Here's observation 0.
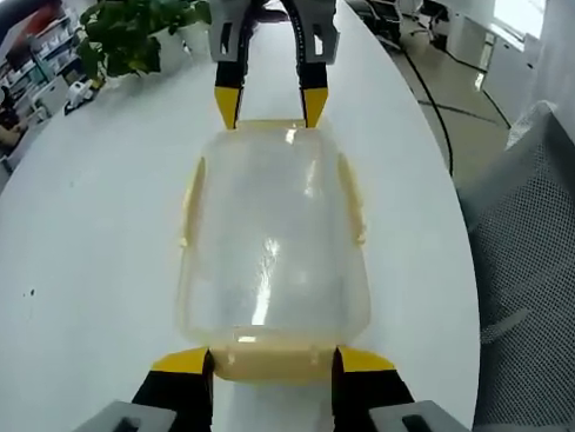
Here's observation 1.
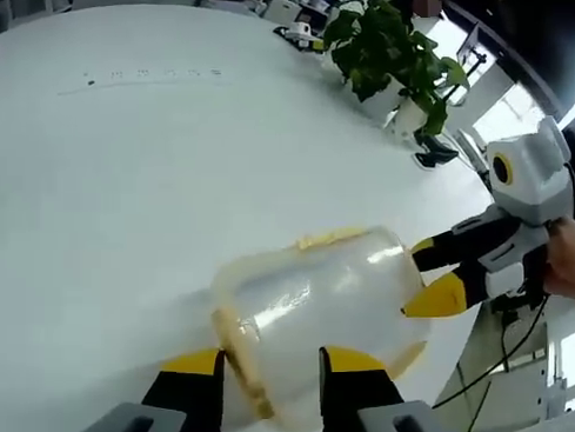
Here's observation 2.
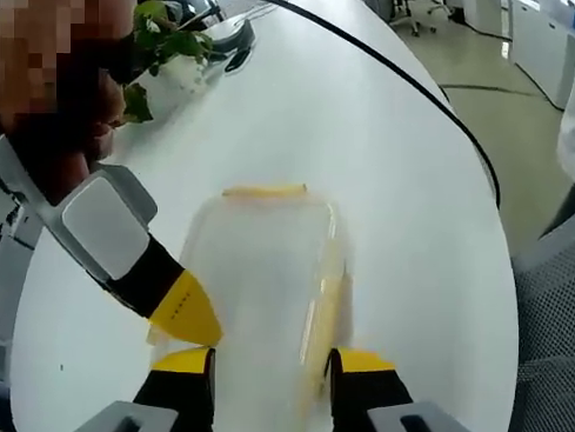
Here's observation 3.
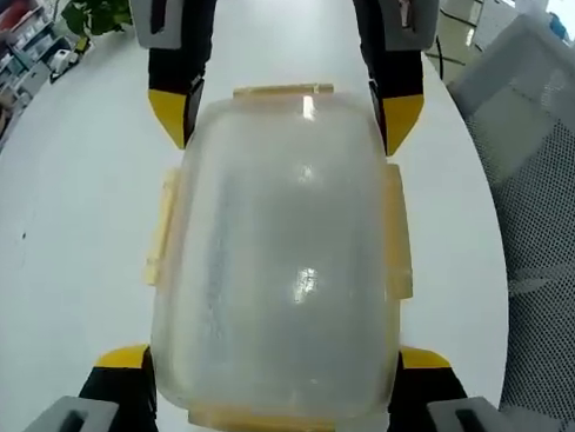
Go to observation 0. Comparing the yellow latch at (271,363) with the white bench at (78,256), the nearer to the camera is the yellow latch.
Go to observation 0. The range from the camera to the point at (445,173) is 10.5 in.
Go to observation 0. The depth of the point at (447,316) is 7.2 in.
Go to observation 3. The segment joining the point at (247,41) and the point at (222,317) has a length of 14.3 in.
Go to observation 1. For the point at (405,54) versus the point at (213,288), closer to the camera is the point at (213,288).
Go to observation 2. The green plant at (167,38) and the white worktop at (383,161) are 18.7 in apart.
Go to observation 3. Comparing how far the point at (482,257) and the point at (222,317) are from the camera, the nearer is the point at (222,317).
